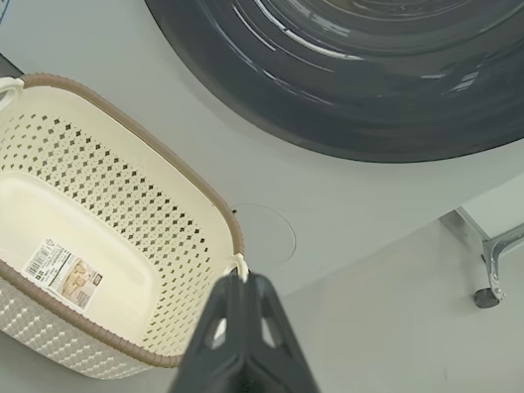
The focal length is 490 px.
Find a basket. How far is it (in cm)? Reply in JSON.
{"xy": [84, 235], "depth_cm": 58.6}
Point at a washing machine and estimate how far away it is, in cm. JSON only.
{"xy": [371, 34], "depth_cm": 47.5}
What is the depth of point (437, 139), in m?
0.452
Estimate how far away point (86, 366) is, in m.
0.458
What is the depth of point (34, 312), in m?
0.396
